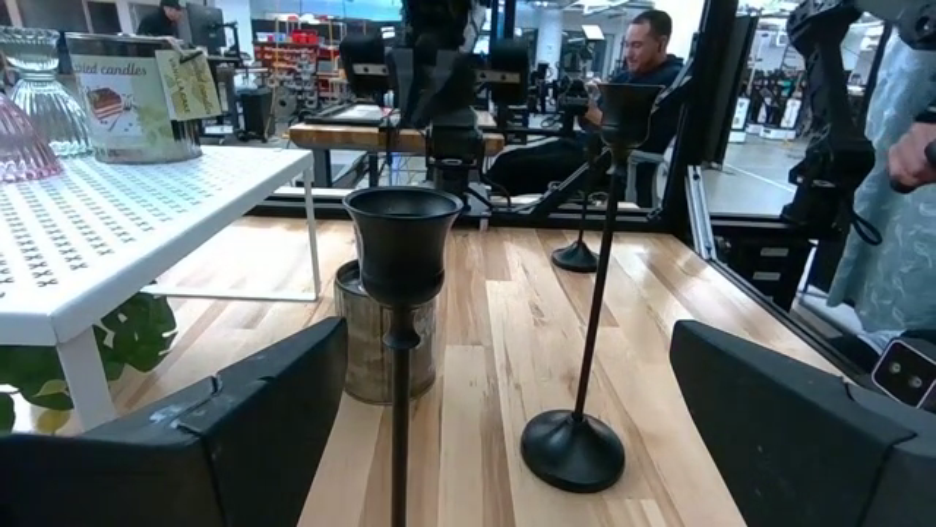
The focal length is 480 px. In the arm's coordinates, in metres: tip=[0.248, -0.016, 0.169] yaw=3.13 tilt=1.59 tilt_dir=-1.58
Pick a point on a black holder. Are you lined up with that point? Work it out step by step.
Black holder: pixel (402, 249)
Where the gripper would land if lowered straight down: below the image
Error right in the image ≈ -0.029 m
Error up in the image ≈ 0.021 m
Image right, in the arm's axes = (cos(yaw), sin(yaw)) = (cos(3.13), sin(3.13)) = (-1.000, 0.012)
Image up, in the arm's axes = (-sin(yaw), cos(yaw)) = (-0.012, -1.000)
Move = error right × image right + error up × image up = -0.029 × (-1.000, 0.012) + 0.021 × (-0.012, -1.000) = (0.029, -0.021) m
Goal = tip + move = (0.248, -0.016) + (0.029, -0.021) = (0.277, -0.037) m
Distance to move = √(0.029² + (-0.021)²) = 0.036 m
Lined up (within 0.02 m)? 0.036 ≥ 0.02, so no
